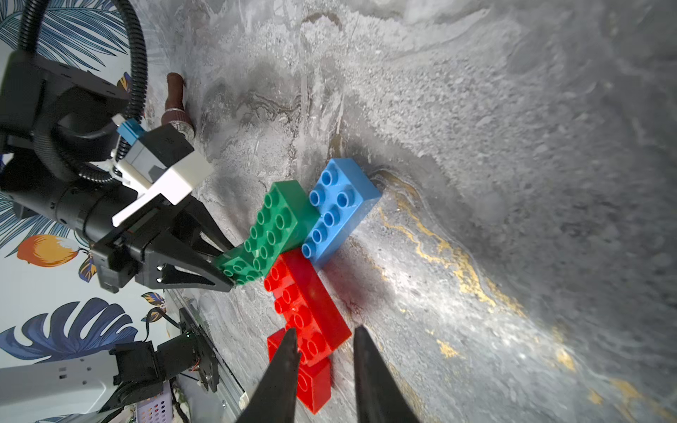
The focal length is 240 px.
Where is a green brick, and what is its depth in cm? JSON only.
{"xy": [287, 216], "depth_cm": 14.3}
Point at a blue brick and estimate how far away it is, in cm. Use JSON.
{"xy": [344, 196], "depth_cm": 13.1}
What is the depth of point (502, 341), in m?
0.108
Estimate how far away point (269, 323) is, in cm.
26.0
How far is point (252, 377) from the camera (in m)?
0.321
